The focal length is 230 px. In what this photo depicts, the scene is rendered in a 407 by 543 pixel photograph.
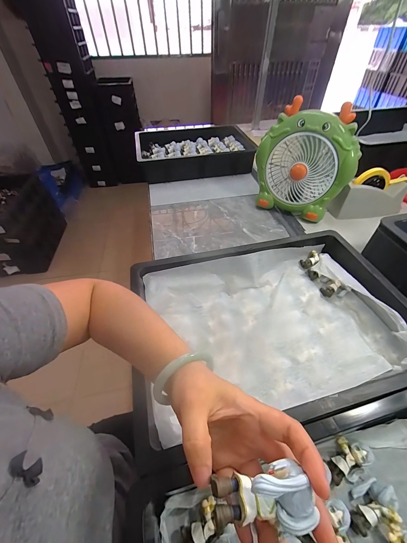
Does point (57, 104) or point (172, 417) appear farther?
point (57, 104)

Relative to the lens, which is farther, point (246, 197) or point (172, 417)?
point (246, 197)

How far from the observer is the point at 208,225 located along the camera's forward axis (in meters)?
0.66

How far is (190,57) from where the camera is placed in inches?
73.34

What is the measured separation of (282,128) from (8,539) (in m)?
0.74

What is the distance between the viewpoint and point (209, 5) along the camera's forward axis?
176.8 centimetres

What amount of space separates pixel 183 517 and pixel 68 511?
165 millimetres

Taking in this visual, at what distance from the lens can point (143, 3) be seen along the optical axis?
1.58 meters

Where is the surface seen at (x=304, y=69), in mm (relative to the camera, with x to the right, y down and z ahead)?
(845, -1679, 1844)

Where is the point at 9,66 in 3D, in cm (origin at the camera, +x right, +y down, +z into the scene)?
(-133.5, -141.9, 159.9)

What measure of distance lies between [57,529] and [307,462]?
0.18m

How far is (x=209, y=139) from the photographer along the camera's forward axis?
97.8 cm

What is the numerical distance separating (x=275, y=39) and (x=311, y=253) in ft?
7.95

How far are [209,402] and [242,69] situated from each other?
2.46 meters

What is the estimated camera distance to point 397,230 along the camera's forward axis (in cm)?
43.3

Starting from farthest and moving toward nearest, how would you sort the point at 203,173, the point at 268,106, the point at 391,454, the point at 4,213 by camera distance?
1. the point at 268,106
2. the point at 4,213
3. the point at 203,173
4. the point at 391,454

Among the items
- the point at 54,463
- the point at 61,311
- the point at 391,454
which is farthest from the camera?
the point at 391,454

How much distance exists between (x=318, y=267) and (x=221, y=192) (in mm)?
457

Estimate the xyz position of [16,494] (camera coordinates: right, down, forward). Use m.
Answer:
(-0.124, 0.148, 0.156)

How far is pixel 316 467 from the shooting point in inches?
5.33

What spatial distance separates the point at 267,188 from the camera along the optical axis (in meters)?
0.66

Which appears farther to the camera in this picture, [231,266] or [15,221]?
[15,221]

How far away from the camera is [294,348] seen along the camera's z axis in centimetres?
37.3
